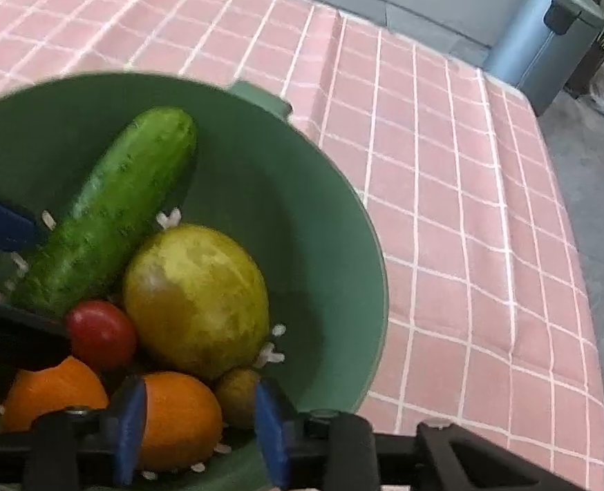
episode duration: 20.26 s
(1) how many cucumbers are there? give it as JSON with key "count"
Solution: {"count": 1}
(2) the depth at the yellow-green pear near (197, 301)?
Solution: 7.7 inches or so.
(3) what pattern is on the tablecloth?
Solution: White grid lines
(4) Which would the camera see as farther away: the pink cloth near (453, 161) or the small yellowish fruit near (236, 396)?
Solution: The pink cloth is further away.
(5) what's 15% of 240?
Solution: 15% of 240 is 36.
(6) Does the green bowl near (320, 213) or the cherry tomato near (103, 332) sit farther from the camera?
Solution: The more distant is the green bowl.
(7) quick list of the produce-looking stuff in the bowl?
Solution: Cucumber, small tomato, oranges, large yellow-green fruit, small brownish round fruit
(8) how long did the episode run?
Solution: The episode ran for 20.26 s.
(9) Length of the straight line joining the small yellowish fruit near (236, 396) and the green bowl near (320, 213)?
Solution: Looks like 3.5 inches.
